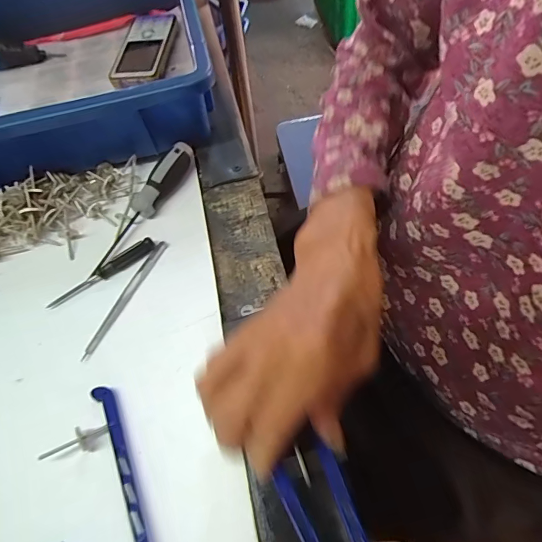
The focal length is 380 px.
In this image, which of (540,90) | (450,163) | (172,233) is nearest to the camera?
(540,90)

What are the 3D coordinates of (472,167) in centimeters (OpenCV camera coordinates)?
(9.5, -4.9, 18.0)

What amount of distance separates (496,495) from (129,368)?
0.28 m

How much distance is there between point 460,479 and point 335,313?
0.685 ft

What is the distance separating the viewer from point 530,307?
195 millimetres

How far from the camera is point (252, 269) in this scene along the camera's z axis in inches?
11.92

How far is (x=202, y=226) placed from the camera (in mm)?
330

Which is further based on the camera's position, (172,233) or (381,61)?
(172,233)

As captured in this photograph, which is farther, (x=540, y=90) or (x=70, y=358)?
(x=70, y=358)

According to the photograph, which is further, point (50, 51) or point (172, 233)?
point (50, 51)

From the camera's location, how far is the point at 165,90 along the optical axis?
1.007 ft

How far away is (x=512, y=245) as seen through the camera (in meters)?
0.20

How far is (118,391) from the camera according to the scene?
0.26 meters

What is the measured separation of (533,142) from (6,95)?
546 mm

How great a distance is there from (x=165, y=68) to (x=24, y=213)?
0.759 ft

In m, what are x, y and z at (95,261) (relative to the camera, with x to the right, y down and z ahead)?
(-0.147, -0.008, 0.320)

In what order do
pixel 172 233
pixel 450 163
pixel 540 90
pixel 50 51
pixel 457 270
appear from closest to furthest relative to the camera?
pixel 540 90
pixel 450 163
pixel 457 270
pixel 172 233
pixel 50 51

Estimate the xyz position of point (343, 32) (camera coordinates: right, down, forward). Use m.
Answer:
(0.289, -0.956, 1.531)

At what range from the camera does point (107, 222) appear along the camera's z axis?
0.34 meters

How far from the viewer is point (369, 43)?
27.4cm

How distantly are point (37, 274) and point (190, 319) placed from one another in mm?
148

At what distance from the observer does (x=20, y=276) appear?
0.32m

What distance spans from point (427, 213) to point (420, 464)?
21.0 centimetres
